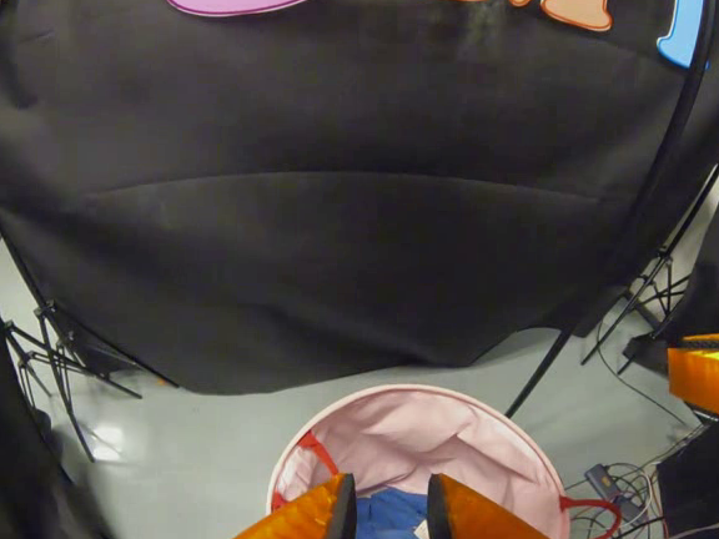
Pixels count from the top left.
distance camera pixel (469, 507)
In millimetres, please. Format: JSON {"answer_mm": 102}
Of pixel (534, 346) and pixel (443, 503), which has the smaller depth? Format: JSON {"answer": "pixel (443, 503)"}
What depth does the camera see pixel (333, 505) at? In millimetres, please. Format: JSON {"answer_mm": 108}
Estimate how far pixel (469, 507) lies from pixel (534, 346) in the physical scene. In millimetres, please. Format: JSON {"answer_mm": 799}
